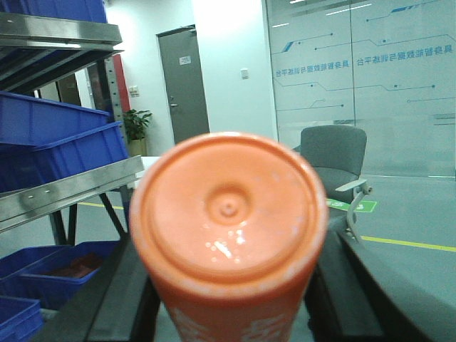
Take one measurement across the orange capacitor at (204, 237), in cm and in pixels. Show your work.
Physical size ≈ 4.2 cm
Edge pixels: (132, 237), (324, 237)
Apparent size = 324 − 132 = 192 px
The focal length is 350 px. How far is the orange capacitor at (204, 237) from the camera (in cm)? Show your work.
Distance from the camera = focal length × physical size / apparent size = 350 × 4.2 / 192 = 7.7 cm
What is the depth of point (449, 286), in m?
1.861
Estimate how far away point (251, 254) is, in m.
0.073
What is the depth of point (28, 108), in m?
1.174
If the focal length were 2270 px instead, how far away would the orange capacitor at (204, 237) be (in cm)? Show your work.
Distance from the camera = focal length × physical size / apparent size = 2270 × 4.2 / 192 = 49.7 cm
